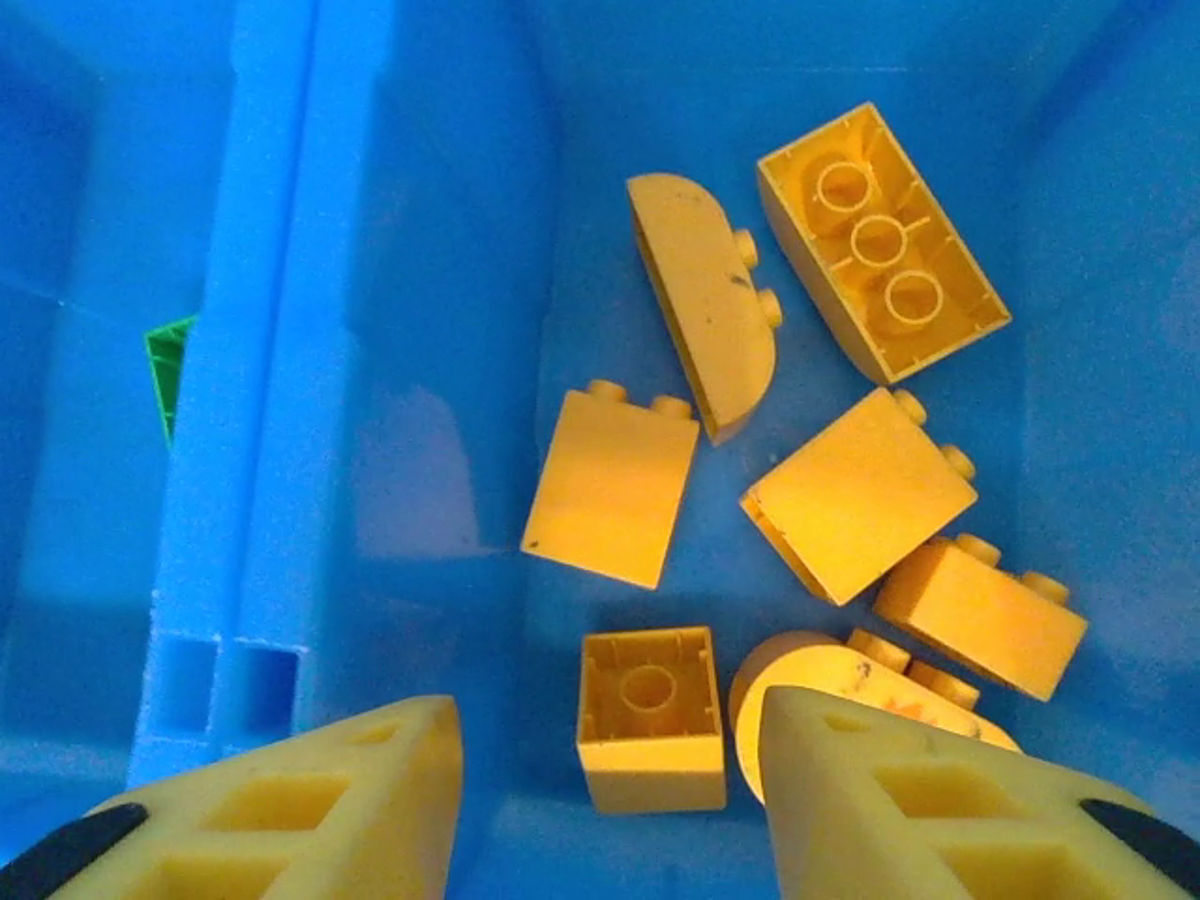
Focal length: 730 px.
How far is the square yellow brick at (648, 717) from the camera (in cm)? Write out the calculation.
True span ≈ 4.0 cm
Edges: (643, 630), (655, 811)
Apparent span = √((655 − 643)² + (811 − 630)²) = 181 px
Depth = focal length × true span / apparent span = 730 × 4.0 / 181 = 16.1 cm
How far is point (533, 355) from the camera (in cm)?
19.1
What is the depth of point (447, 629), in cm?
13.5
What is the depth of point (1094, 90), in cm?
16.2
